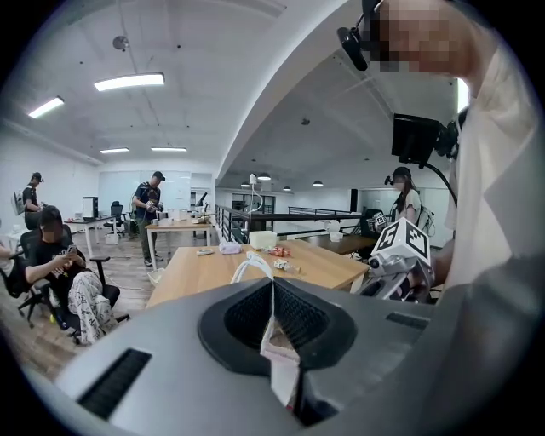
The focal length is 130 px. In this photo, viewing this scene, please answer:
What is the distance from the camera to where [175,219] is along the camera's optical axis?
203.2cm

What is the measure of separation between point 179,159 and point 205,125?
77.43 inches

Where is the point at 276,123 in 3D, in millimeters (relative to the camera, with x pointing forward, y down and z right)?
(2951, -2401, 143)

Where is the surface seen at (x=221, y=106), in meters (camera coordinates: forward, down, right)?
(2.668, -2.833, -1.286)

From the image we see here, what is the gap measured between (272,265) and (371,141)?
15.541 feet

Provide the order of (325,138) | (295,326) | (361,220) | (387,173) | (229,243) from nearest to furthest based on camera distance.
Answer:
(295,326) → (229,243) → (361,220) → (325,138) → (387,173)

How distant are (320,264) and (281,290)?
31.61 inches

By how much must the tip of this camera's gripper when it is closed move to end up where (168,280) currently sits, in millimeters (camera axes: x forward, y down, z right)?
(358, 258, -489)

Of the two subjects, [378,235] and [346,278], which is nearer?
[346,278]

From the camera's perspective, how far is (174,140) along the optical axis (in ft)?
13.159

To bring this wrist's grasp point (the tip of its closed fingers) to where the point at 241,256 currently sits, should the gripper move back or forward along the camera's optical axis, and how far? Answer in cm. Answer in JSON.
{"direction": "forward", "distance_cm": 74.7}

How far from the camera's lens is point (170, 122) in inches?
114.89

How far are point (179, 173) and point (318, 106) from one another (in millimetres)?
5283

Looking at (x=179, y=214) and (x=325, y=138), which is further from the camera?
(x=325, y=138)

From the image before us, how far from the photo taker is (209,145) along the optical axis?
464.2cm

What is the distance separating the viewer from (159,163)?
393.7cm

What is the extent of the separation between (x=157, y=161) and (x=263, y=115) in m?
5.202

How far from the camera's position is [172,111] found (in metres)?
2.510

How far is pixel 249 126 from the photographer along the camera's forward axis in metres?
1.483

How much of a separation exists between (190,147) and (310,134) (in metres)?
4.833

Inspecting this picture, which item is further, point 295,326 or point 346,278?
point 346,278

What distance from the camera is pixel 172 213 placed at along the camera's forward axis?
6.684 feet

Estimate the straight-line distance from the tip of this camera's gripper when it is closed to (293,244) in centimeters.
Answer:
111.9

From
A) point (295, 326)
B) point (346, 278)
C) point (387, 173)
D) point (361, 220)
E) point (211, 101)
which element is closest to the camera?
point (295, 326)

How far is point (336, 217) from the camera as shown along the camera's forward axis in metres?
1.920

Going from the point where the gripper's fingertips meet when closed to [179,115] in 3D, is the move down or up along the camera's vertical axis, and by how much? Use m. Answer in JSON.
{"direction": "up", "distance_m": 2.977}

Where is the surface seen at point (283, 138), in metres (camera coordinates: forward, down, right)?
(3.657, -2.380, 0.410)
